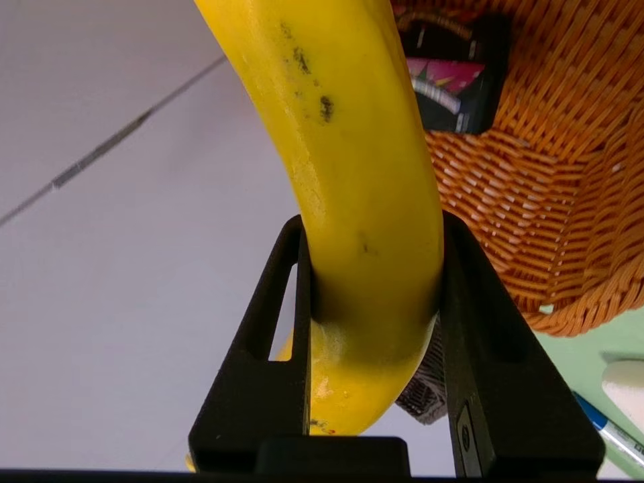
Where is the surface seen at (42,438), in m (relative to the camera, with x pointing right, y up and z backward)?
(-0.223, -0.158, -0.350)

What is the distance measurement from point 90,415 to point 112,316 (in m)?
0.120

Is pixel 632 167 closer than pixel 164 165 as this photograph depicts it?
Yes

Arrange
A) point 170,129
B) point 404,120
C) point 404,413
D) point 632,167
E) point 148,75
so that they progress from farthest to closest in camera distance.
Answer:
point 404,413 → point 170,129 → point 148,75 → point 632,167 → point 404,120

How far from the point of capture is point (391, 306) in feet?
0.338

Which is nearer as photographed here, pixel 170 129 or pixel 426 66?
pixel 426 66

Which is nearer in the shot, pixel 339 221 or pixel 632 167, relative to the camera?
pixel 339 221

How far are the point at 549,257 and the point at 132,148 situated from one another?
8.62 inches

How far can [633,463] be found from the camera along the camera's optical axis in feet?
1.403

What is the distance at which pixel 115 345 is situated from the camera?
330 millimetres

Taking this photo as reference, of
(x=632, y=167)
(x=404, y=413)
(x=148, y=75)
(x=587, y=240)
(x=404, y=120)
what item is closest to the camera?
(x=404, y=120)

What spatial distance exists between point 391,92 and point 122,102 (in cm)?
17.2

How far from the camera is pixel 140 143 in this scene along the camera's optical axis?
0.748 ft

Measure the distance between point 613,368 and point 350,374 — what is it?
0.304m

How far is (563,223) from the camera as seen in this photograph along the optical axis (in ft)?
0.702

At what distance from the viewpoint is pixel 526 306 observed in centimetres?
21.4

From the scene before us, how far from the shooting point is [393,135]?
84 millimetres

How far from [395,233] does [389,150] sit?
0.018 metres

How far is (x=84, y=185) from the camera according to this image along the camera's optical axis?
0.751 ft

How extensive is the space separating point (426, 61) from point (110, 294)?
24.2cm

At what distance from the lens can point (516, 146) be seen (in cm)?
23.7

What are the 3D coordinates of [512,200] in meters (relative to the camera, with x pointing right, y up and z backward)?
(0.104, 0.022, -0.234)

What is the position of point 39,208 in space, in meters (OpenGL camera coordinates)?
(-0.144, 0.017, -0.225)
